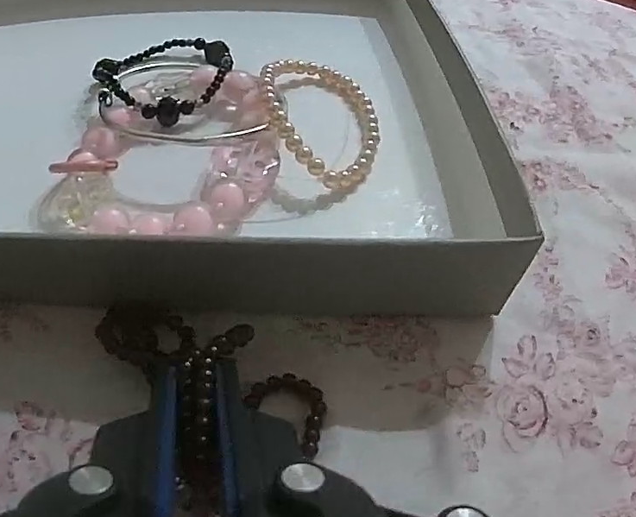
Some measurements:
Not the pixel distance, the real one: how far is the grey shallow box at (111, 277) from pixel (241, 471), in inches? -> Best guess: 2.7 in.
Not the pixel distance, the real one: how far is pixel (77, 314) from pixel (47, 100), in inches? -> Best guess: 4.3 in.
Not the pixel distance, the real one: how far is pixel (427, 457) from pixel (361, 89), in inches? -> Best guess: 5.9 in.
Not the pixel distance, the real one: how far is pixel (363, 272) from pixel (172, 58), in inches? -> Best guess: 5.8 in.
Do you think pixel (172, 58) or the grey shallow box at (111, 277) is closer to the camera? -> Should be the grey shallow box at (111, 277).
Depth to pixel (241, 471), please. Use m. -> Somewhere near 0.078 m.
